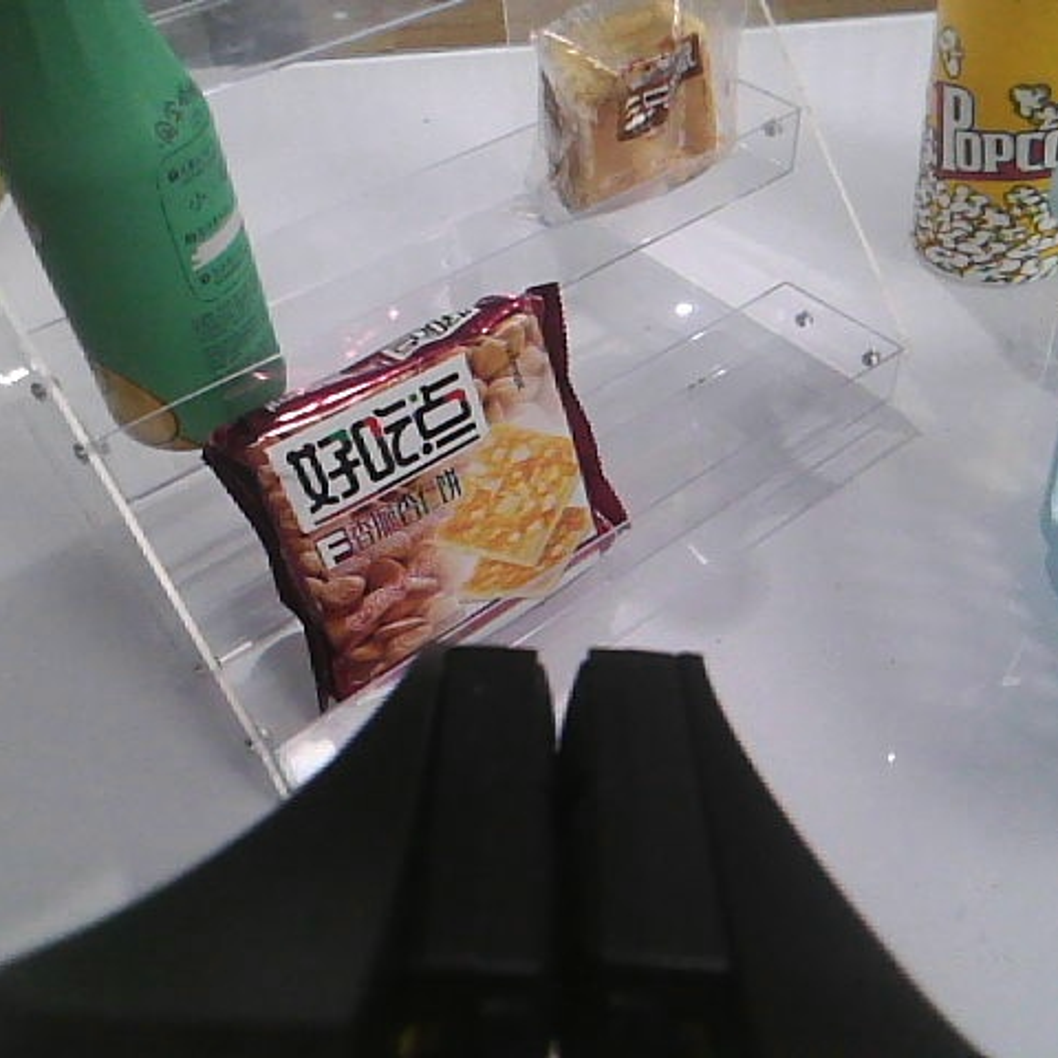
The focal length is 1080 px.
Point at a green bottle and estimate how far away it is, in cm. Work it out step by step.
Pixel: (109, 153)
Edges: (36, 246), (225, 165)
Apparent size = √((225 − 36)² + (246 − 165)²) = 206 px
True size ≈ 6.3 cm
Depth = focal length × true size ÷ apparent size = 1080 × 6.3 ÷ 206 = 33.0 cm
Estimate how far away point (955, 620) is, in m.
0.449
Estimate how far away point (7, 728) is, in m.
0.437
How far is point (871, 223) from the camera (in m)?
0.662
